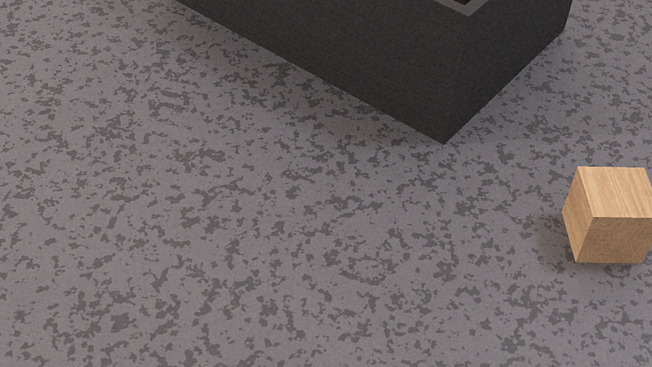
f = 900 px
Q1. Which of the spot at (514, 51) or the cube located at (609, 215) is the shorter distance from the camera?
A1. the cube located at (609, 215)

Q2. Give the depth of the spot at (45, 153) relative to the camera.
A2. around 67.1 cm

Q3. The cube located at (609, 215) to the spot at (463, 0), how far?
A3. around 31.3 cm

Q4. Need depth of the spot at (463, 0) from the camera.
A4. around 83.2 cm

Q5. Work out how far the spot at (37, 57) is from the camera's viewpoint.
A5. around 74.9 cm

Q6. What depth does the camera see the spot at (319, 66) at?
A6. around 74.0 cm

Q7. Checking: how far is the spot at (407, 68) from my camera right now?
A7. around 67.7 cm

